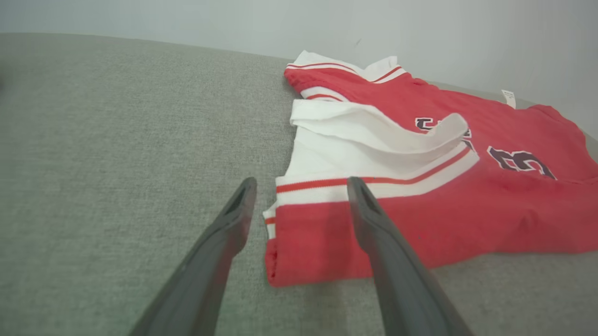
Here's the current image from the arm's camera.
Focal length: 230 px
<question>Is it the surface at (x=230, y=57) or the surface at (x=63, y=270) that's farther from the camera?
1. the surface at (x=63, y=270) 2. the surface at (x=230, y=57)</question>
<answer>2</answer>
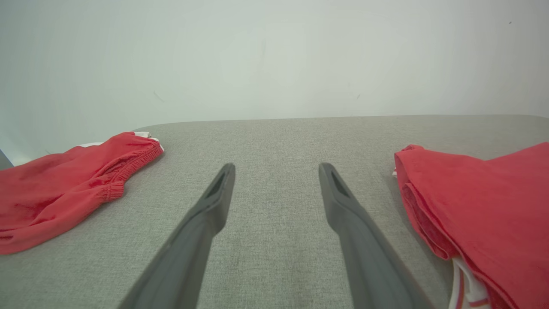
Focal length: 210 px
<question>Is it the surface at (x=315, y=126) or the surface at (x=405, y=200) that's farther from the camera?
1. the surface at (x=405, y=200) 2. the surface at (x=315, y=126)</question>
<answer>2</answer>
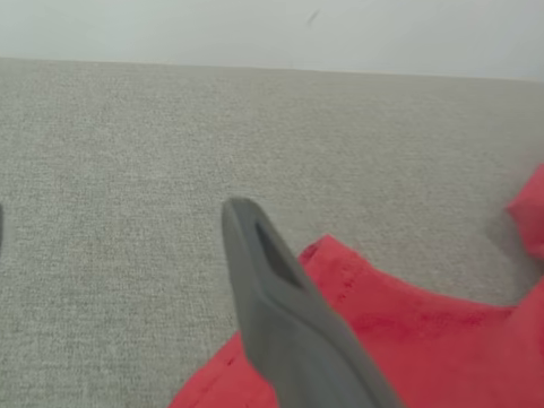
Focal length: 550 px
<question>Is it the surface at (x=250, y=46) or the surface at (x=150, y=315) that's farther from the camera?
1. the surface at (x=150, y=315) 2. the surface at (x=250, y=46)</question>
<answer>2</answer>
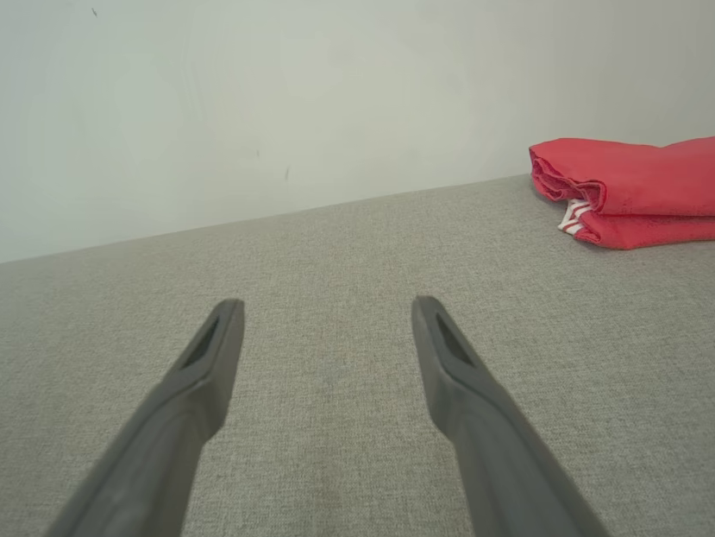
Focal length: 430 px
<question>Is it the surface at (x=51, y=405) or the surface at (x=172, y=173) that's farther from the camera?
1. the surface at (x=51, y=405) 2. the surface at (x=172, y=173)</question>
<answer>2</answer>
